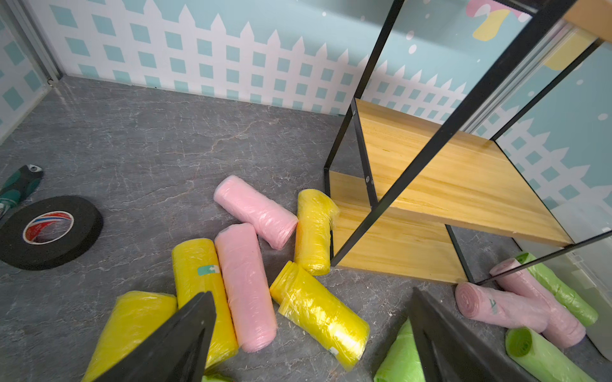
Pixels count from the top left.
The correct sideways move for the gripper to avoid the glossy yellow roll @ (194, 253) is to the right.
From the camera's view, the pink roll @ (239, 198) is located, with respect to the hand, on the left.
